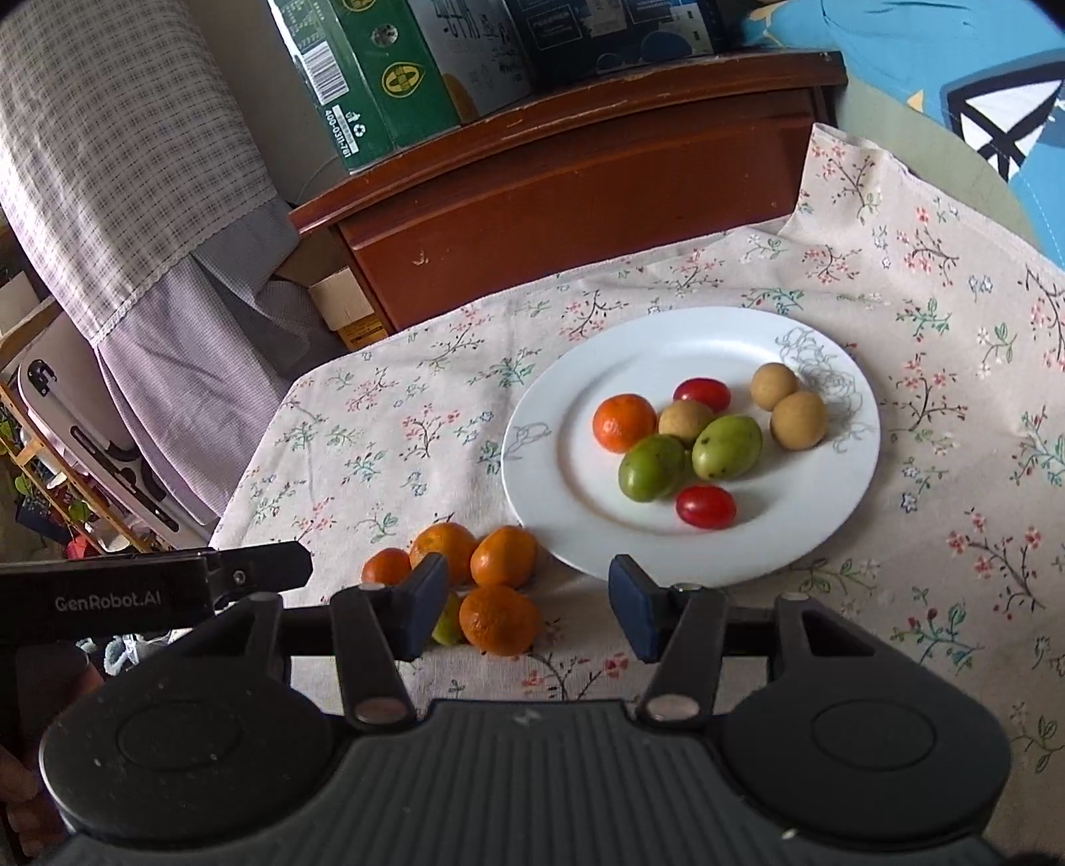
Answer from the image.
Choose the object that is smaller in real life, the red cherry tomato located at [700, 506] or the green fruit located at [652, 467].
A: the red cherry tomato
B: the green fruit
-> A
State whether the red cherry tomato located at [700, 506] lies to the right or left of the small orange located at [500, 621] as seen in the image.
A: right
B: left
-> A
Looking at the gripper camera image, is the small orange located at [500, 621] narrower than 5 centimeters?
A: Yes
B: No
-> A
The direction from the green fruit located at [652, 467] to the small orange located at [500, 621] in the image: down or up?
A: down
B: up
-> A
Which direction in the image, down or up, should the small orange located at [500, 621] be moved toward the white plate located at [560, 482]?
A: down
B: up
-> B
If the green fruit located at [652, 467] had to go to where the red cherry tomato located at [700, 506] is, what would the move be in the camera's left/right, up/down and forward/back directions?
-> Right by 1.8 centimeters, down by 1.6 centimeters, back by 1.7 centimeters.
